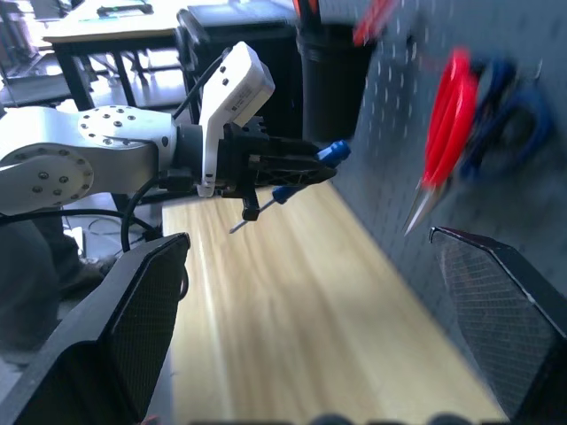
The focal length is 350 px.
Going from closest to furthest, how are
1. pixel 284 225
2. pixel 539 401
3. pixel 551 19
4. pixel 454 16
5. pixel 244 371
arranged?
pixel 539 401 < pixel 551 19 < pixel 454 16 < pixel 244 371 < pixel 284 225

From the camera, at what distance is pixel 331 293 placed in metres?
0.444

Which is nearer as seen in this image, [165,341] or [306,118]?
[165,341]

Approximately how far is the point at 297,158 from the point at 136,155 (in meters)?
0.130

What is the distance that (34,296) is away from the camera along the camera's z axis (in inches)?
35.03

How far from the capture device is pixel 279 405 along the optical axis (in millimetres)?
340

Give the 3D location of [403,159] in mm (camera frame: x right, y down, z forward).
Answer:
(138, -58, 387)

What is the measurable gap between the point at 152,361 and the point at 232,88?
21.3cm

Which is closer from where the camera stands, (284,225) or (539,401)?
(539,401)

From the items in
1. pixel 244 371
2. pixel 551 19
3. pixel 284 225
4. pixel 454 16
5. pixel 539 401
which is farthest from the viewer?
pixel 284 225

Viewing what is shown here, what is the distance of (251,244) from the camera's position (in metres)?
0.520

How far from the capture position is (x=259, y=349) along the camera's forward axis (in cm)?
38.8

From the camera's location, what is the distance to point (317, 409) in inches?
13.16

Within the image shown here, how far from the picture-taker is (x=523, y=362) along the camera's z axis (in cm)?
6.6

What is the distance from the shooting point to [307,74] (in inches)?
14.61

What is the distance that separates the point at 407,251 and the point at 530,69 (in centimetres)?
24.8

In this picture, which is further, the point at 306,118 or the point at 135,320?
the point at 306,118

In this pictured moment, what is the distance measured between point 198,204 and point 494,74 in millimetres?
470

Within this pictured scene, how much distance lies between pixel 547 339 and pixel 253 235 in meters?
0.483

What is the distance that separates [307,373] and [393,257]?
0.627 feet

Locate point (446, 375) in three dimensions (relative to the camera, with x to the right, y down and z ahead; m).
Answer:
(0.171, 0.167, 0.353)

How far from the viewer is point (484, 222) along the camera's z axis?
0.291m

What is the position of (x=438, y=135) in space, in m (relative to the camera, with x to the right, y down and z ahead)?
(0.114, -0.055, 0.250)
